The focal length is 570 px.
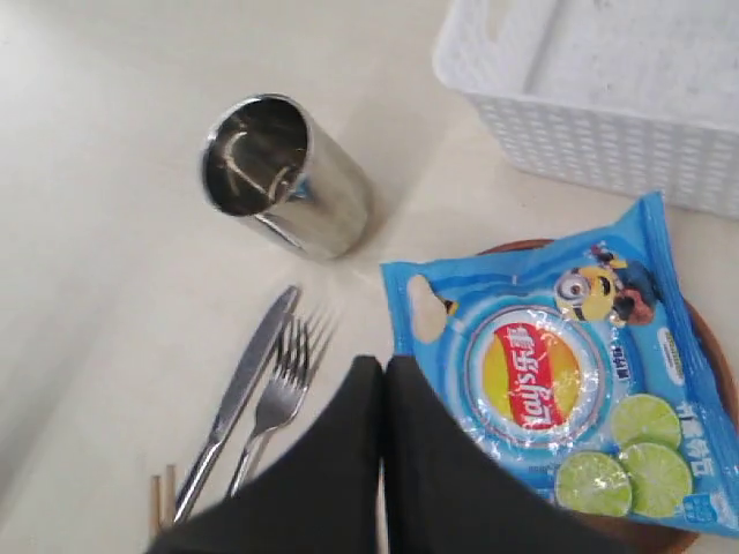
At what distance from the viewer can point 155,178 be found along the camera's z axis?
1.394 ft

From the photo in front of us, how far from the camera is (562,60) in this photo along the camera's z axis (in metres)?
0.315

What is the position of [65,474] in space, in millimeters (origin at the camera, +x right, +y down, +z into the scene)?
(-200, 145, 379)

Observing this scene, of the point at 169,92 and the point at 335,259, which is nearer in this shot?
the point at 335,259

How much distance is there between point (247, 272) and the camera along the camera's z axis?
0.365 metres

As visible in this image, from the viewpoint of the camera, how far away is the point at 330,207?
0.972 ft

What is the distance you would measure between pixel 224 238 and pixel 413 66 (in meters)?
0.166

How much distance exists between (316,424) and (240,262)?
0.961 ft

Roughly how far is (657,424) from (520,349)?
0.055 m

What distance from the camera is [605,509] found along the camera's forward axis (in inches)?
8.30

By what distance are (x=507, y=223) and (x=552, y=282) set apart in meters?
0.070

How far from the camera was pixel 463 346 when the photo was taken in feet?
0.822

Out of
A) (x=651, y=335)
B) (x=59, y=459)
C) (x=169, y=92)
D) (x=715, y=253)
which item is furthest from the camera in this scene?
(x=169, y=92)

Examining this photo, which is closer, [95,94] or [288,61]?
[288,61]

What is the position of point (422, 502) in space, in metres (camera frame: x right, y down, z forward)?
(0.006, 0.028, 0.065)

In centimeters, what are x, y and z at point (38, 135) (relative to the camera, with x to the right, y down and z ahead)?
(-28.8, -10.4, 50.2)

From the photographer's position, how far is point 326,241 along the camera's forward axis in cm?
31.6

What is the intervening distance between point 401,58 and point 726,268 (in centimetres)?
21.8

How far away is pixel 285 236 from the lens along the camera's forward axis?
0.306m

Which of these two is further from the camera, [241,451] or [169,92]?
[169,92]

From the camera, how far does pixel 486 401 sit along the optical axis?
0.236 meters

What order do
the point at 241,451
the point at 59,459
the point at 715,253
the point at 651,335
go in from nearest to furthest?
the point at 651,335 < the point at 715,253 < the point at 241,451 < the point at 59,459

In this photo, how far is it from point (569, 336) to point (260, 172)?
0.180 m
